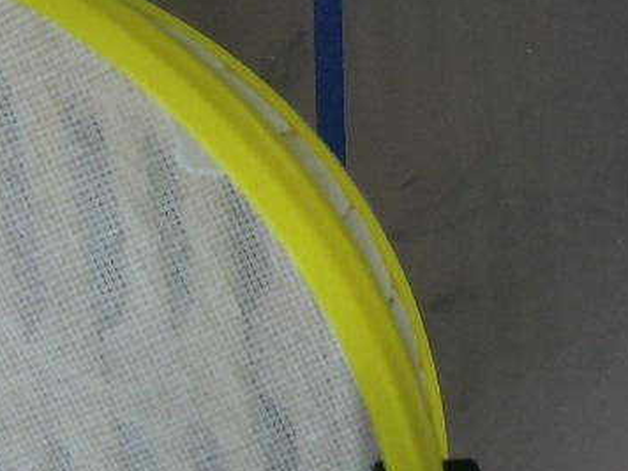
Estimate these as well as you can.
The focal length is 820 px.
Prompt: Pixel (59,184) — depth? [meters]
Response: 0.164

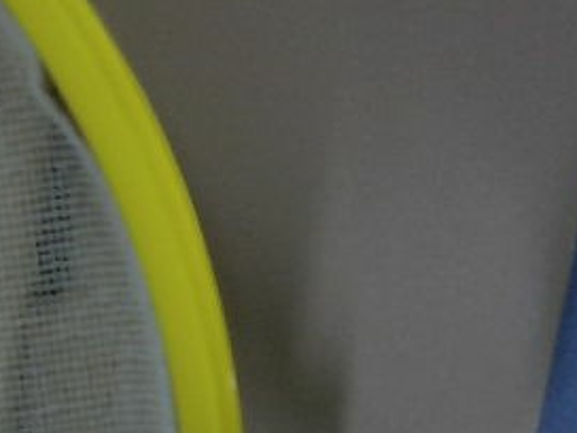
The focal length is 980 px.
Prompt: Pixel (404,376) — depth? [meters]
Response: 0.177

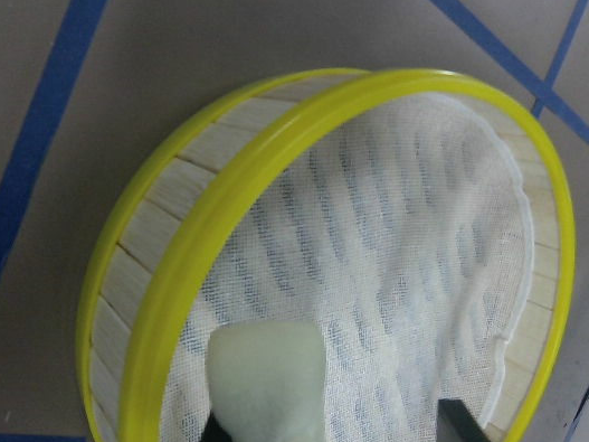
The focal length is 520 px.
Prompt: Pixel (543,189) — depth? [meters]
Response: 0.238

